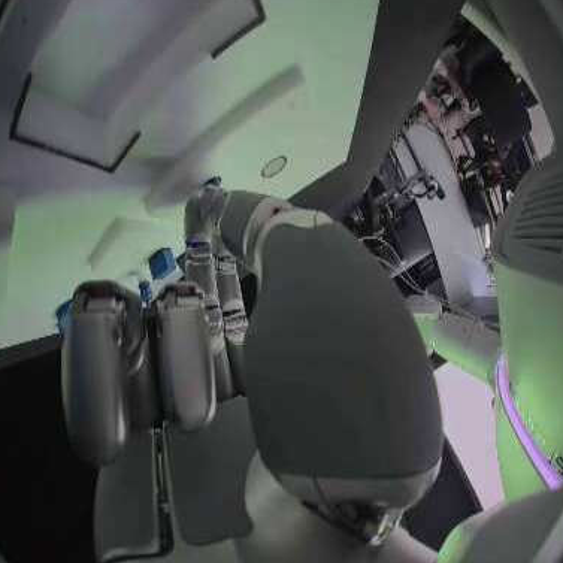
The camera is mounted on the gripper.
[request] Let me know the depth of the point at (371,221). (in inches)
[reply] 22.5 in
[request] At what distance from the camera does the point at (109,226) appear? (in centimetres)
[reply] 9.7 cm
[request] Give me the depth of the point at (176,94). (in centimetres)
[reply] 6.0 cm
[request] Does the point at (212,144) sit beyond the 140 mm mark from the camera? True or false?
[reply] false
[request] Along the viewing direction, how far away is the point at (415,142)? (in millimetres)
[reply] 2312 mm
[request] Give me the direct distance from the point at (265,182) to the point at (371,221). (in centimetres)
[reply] 50.0 cm
